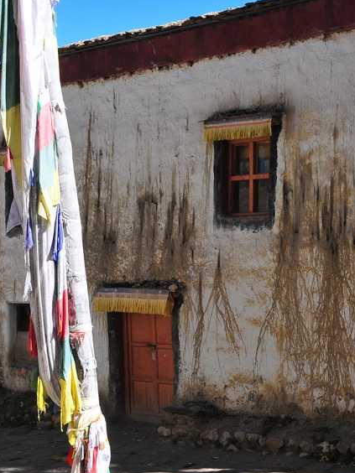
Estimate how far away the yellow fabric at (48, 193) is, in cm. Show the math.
Opposite edges: (53, 170), (50, 221)
True size ≈ 33.9 cm
Apparent size = √((53 - 50)² + (221 - 170)²) = 51 px
Focal length ≈ 830 px
Depth = focal length × true size / apparent size = 830 × 33.9 / 51 = 551.7 cm
